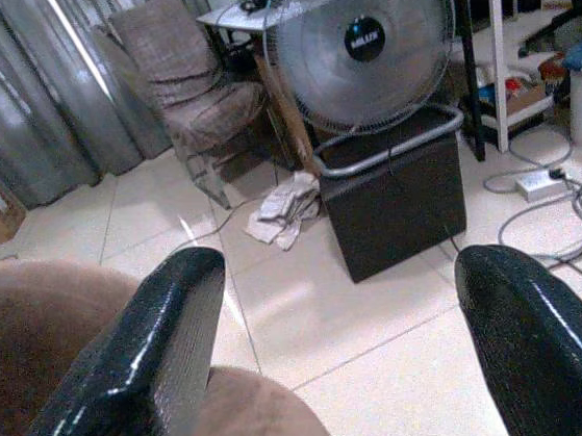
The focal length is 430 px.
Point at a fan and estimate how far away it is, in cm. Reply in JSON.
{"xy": [358, 46], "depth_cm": 92.8}
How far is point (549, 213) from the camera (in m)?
1.131
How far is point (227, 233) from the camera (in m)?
1.561
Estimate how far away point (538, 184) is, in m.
1.184
